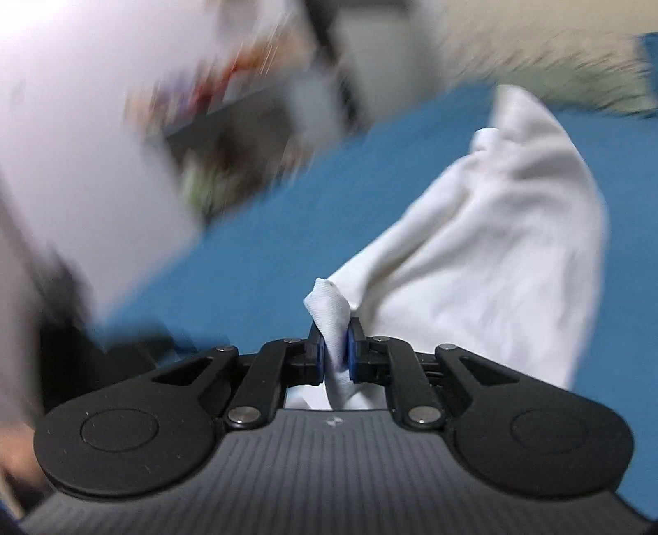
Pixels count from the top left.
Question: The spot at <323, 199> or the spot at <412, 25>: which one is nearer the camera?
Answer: spot at <323, 199>

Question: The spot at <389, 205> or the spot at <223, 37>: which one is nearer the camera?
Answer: spot at <389, 205>

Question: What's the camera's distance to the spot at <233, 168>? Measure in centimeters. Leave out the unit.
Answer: 120.6

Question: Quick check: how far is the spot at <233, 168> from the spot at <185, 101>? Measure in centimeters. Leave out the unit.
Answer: 39.7

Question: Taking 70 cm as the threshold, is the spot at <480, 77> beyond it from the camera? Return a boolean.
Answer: true

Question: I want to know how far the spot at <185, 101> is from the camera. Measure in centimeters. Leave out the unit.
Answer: 109.6

